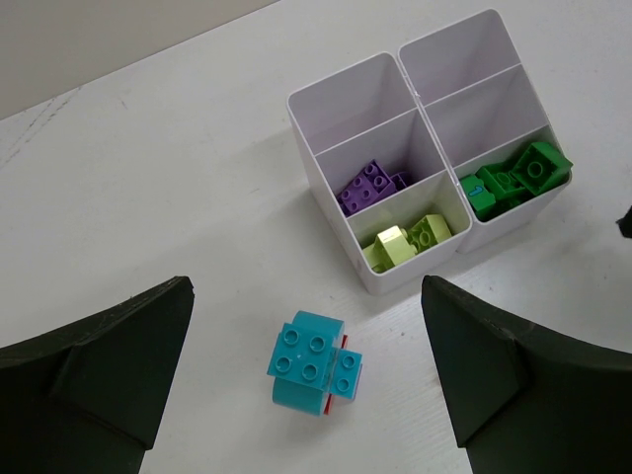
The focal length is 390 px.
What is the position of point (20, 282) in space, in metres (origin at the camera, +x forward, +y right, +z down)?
(0.410, -0.321, 0.043)

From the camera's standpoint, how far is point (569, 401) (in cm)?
6.2

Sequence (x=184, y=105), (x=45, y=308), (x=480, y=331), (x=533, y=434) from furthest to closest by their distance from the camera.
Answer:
(x=184, y=105)
(x=45, y=308)
(x=480, y=331)
(x=533, y=434)

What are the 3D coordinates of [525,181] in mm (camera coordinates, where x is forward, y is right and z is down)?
(324, 175, -52)

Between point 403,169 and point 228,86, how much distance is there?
258 millimetres

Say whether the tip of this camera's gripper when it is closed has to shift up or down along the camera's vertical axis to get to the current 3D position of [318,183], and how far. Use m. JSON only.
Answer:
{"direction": "up", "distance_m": 0.068}

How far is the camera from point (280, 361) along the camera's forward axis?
0.22 metres

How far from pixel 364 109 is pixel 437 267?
0.16m

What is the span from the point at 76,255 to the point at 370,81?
354mm

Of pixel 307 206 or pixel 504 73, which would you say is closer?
pixel 504 73

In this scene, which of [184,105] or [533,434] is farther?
[184,105]

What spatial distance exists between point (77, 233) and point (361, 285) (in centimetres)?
31.9

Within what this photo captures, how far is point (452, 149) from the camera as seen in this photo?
15.33 inches

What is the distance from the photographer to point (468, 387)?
4.07 inches

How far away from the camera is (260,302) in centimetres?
37.6

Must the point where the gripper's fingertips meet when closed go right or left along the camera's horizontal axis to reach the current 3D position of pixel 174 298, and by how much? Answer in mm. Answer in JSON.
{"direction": "left", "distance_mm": 45}

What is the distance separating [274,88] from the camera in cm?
47.9

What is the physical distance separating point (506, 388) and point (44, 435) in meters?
0.09

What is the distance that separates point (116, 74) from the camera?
51.5 cm

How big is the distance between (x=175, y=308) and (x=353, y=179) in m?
0.25

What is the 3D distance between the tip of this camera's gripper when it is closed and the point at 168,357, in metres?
0.05

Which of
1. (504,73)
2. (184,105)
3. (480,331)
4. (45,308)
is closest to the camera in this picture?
(480,331)

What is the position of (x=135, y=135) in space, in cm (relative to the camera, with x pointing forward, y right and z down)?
(47.2, -22.5, -13.1)

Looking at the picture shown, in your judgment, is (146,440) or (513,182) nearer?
(146,440)

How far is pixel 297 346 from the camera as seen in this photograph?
0.23 m

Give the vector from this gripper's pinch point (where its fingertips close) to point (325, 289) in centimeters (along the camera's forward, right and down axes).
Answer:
(22.5, 1.2, 3.0)

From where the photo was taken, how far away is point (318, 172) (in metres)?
0.31
